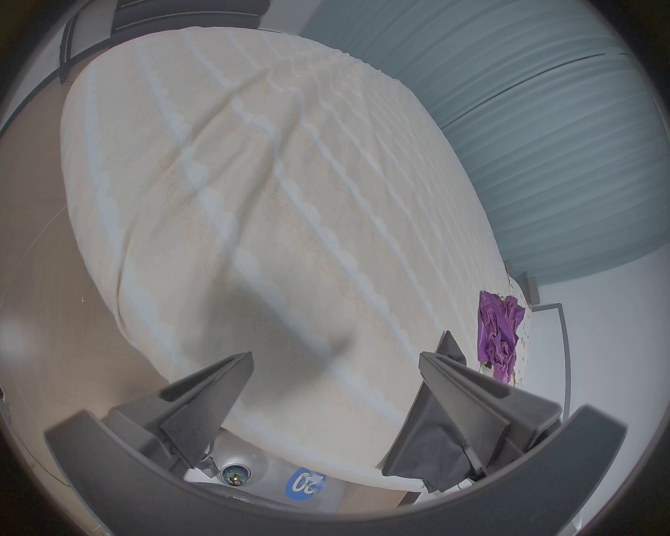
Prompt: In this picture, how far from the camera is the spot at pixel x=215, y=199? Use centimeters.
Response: around 11.1 cm

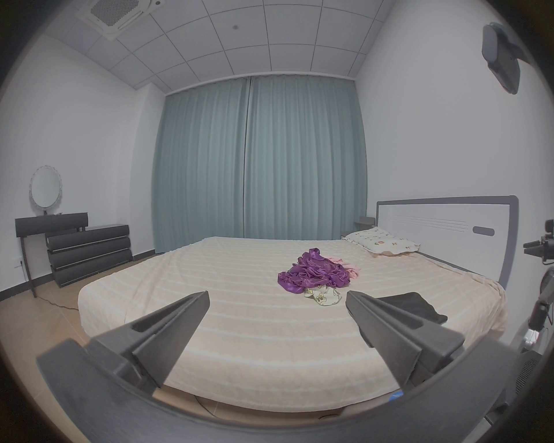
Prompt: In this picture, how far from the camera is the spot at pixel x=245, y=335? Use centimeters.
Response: around 35.0 cm

